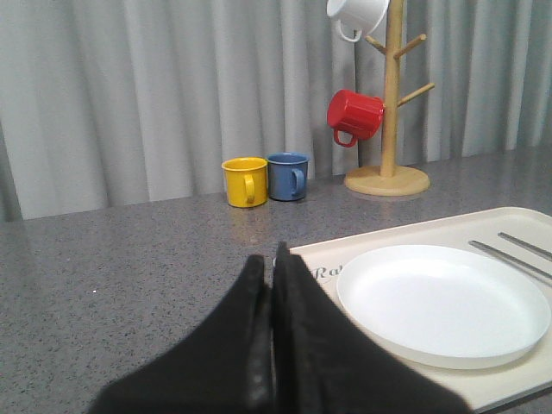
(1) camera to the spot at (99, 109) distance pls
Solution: The camera is 70.1 centimeters from the spot at (99, 109).
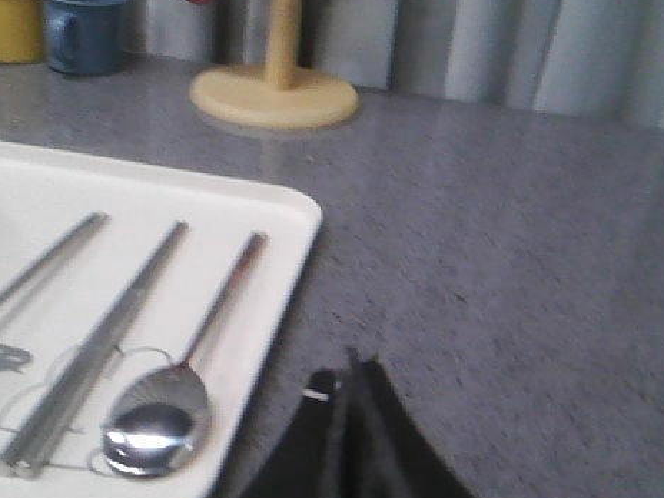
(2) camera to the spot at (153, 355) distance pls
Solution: The camera is 31.4 centimeters from the spot at (153, 355).
